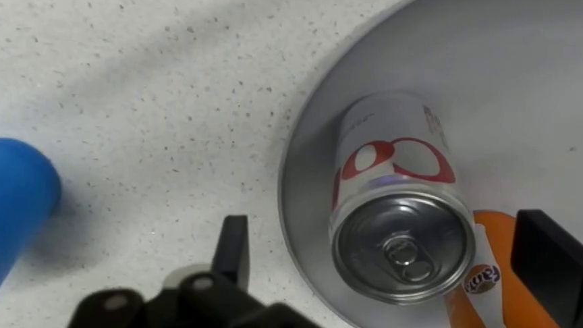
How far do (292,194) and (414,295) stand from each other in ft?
0.38

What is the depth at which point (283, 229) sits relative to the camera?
0.989 ft

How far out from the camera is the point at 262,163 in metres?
0.30

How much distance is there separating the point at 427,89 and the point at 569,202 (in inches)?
4.46

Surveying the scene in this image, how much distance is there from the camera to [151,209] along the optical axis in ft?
1.06

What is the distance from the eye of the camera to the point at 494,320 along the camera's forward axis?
0.23 meters

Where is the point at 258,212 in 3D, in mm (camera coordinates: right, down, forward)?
(-22, 32, 317)

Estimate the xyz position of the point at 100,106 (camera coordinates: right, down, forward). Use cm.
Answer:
(-11.2, -3.3, 28.8)

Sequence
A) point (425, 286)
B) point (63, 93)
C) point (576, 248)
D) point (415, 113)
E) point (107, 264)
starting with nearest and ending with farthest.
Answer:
point (576, 248) → point (425, 286) → point (415, 113) → point (63, 93) → point (107, 264)

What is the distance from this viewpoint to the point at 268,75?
0.27m

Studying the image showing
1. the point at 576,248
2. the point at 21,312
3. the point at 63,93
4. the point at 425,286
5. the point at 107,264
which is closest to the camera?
the point at 576,248

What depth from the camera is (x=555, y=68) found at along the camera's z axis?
25.3cm

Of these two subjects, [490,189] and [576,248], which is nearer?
[576,248]

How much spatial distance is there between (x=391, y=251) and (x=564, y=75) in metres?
0.14

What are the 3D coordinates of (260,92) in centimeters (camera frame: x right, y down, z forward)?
(-1.7, -4.0, 27.6)

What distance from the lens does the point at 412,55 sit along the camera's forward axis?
0.25m

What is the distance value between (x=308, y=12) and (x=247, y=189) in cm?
11.5

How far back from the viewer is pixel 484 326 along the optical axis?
232 mm

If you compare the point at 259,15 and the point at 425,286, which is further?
the point at 259,15

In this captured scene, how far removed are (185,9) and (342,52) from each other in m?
0.09

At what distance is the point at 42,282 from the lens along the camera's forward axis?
364mm

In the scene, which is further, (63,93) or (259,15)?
(63,93)

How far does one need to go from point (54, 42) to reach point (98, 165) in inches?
3.06
